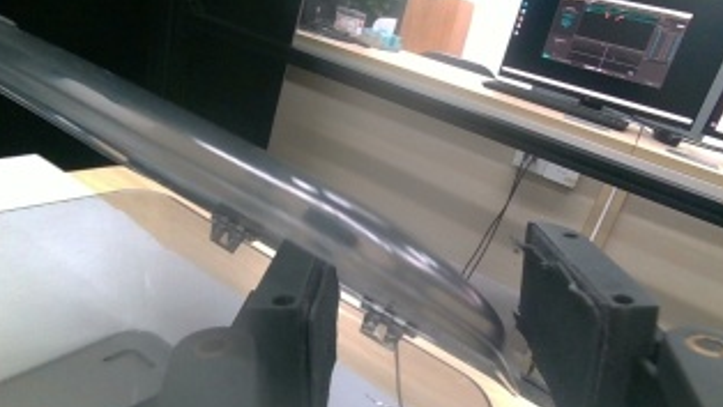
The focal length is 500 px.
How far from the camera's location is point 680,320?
1211mm

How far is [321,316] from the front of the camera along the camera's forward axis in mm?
78

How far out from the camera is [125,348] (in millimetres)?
309

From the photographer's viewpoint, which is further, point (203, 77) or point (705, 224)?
point (203, 77)

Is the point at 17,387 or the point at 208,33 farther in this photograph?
the point at 208,33

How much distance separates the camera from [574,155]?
35.69 inches

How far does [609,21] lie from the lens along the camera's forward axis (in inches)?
57.36

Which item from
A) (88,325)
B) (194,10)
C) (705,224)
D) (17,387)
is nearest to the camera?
(17,387)

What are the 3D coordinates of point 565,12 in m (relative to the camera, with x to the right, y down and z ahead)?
(0.625, -0.585, 1.525)

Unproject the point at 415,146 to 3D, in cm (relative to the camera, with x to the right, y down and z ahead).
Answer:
(16.1, -16.8, 148.0)

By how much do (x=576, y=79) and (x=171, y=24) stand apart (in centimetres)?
117.8

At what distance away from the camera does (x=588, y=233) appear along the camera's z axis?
50.30 inches

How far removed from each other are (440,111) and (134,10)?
84.3 cm

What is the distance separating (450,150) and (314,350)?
1.386m

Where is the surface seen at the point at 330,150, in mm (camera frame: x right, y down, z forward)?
(-98, -170, 1644)

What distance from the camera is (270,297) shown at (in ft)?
0.247

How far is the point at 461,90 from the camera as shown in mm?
1336

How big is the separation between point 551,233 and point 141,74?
1.494 m

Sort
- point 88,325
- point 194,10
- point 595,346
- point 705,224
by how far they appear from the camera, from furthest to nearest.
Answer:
point 194,10 > point 705,224 > point 88,325 > point 595,346

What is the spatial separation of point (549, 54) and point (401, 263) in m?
1.674

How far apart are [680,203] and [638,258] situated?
17.98 inches

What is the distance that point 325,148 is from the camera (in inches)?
65.08
